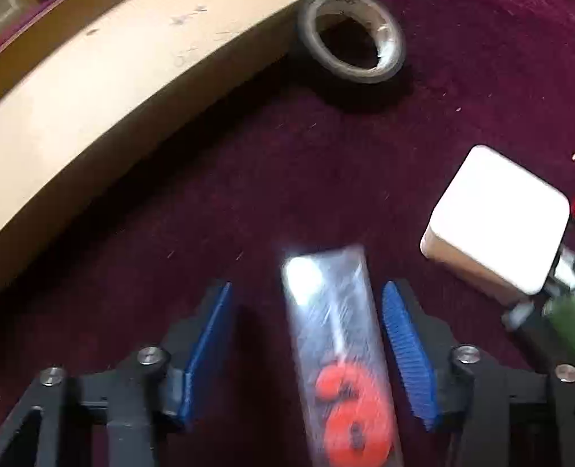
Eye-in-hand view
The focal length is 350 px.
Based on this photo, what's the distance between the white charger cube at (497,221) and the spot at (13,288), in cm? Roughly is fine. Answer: approximately 23 centimeters
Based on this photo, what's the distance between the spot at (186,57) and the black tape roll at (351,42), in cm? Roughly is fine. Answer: approximately 10 centimeters
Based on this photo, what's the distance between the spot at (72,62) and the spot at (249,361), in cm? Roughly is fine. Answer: approximately 25 centimeters
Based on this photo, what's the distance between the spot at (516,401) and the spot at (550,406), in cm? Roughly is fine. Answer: approximately 1 centimeter
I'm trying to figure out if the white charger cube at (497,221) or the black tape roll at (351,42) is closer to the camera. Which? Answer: the white charger cube
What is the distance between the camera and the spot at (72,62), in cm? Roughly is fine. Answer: approximately 21 centimeters
